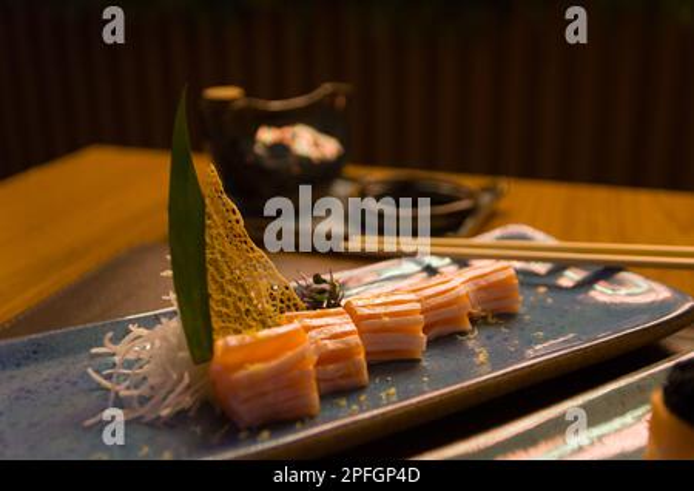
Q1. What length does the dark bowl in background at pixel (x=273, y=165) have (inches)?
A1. 3.6 inches

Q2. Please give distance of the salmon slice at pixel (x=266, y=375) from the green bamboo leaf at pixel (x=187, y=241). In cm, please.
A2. 6.5 centimeters

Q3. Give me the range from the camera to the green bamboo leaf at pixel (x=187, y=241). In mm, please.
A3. 518 millimeters

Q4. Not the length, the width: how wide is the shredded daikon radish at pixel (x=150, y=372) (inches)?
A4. 2.0 inches

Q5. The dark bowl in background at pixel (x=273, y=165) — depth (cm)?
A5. 81.8 centimeters

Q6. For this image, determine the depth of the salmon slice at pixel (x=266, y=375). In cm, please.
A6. 50.6 centimeters

